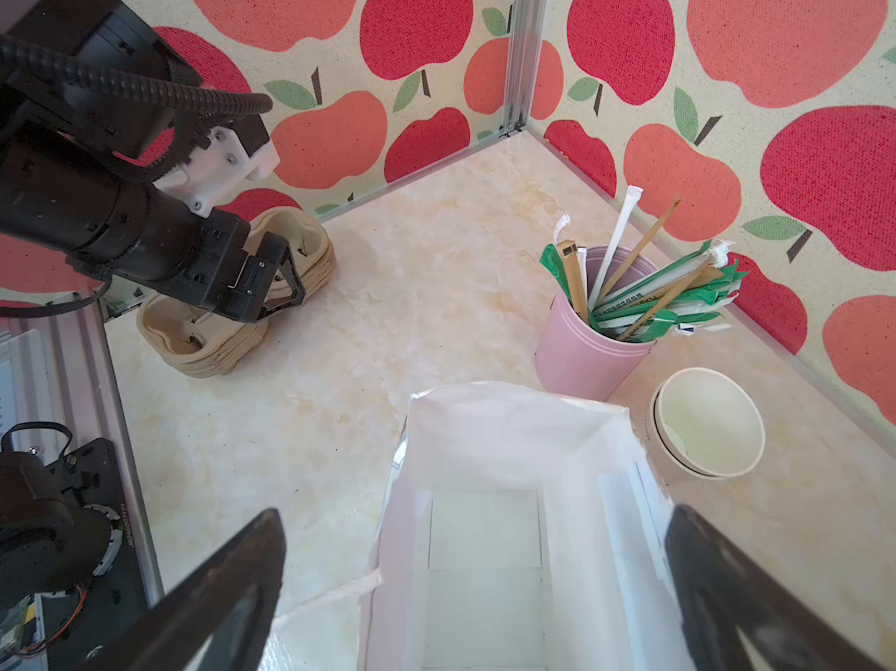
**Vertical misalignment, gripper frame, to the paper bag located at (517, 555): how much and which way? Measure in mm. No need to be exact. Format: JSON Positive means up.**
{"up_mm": -298}

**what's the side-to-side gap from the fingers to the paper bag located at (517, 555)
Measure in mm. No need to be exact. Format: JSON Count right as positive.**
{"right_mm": 45}

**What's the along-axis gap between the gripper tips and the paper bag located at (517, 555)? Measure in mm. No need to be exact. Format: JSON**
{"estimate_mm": 180}

